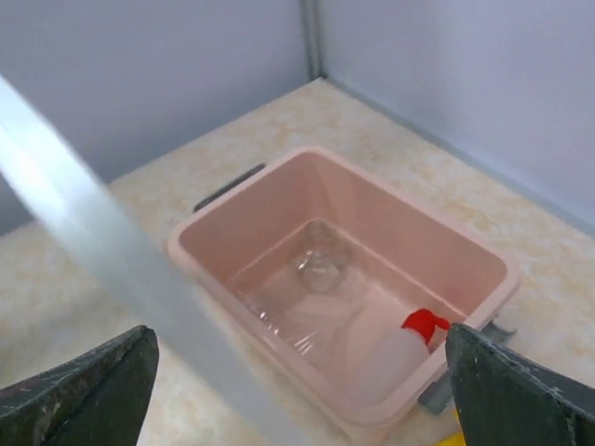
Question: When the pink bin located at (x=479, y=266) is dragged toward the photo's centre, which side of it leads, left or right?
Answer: left

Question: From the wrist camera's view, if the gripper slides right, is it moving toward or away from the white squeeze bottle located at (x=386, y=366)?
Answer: toward

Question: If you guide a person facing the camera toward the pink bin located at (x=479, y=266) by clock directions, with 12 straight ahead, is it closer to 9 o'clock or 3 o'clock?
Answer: 9 o'clock

